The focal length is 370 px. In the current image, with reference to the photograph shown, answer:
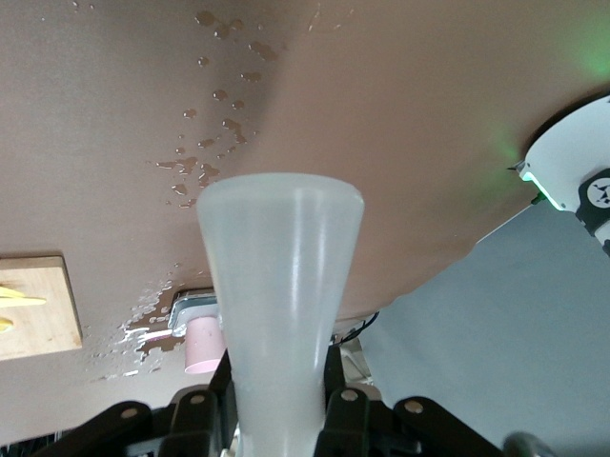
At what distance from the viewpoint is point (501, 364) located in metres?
1.447

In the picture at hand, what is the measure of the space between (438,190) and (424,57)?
0.922ft

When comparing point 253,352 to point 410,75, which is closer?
point 253,352

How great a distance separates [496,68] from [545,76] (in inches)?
3.20

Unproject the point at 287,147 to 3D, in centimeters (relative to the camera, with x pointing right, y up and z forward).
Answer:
(-2.2, 9.1, 40.4)

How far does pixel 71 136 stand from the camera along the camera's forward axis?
12.42 inches

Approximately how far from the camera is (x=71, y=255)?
0.464m

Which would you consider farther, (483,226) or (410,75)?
(483,226)

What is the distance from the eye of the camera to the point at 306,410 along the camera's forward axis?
12.9 centimetres

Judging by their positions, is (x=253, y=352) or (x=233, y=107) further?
(x=233, y=107)

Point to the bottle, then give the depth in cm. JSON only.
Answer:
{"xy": [281, 287], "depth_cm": 11.8}

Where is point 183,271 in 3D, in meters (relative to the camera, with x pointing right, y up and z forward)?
(-0.196, -0.066, 0.584)

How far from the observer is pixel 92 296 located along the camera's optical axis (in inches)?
22.52

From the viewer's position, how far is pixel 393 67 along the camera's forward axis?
348 millimetres

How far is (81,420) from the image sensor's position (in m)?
1.378

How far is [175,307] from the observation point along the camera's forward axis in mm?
631

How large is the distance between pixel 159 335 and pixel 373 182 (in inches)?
23.34

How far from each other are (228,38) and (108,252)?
0.334 metres
